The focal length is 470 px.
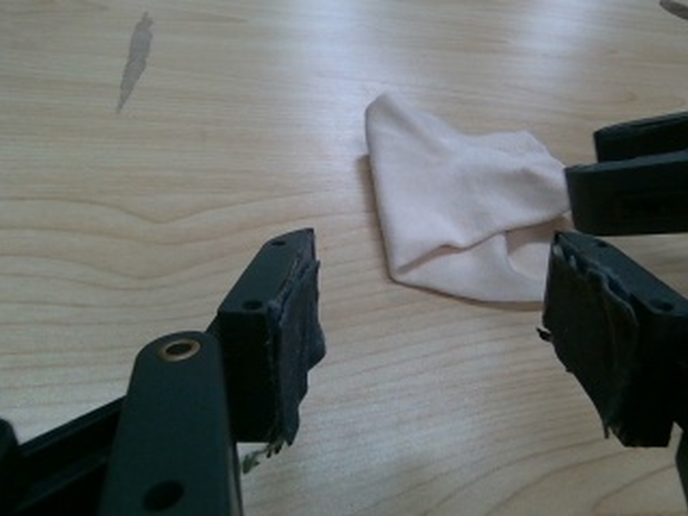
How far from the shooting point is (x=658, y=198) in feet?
0.447

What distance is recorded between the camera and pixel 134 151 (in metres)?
0.194

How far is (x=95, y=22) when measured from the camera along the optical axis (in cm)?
25.0

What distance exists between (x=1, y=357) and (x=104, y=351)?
25 millimetres

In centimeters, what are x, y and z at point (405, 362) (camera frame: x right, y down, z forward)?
(2.0, 3.4, 15.0)

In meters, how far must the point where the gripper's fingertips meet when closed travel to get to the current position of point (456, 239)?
0.068

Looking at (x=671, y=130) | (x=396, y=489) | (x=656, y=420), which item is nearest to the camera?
(x=656, y=420)

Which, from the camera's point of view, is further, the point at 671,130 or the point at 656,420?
the point at 671,130

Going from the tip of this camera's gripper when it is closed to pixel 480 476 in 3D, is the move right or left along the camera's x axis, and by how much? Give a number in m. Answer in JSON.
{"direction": "right", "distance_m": 0.019}

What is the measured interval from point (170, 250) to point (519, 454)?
131mm

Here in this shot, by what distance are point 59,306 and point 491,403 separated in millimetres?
135

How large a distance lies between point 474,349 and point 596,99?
0.713 ft

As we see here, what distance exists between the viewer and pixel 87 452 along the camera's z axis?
67mm

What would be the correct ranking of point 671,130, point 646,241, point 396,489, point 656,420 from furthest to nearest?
1. point 646,241
2. point 671,130
3. point 396,489
4. point 656,420

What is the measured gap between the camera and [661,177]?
0.134m

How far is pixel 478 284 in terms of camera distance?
6.56 inches

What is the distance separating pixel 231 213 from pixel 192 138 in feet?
0.154

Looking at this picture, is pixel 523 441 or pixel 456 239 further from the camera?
pixel 456 239

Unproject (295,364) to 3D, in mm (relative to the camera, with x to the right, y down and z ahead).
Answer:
(-8, 19, 85)

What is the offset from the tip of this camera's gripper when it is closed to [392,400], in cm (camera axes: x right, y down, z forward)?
(-0.5, 3.6, 2.9)

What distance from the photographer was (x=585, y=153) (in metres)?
0.242

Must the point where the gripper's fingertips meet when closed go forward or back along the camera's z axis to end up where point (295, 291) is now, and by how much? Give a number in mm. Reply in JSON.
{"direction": "back", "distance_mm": 29}

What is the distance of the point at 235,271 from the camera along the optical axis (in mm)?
163

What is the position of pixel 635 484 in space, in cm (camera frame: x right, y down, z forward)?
(8.8, 6.9, 13.3)

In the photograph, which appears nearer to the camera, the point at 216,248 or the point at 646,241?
the point at 216,248

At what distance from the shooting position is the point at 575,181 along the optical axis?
0.490 ft

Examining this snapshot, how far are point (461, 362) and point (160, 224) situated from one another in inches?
4.54
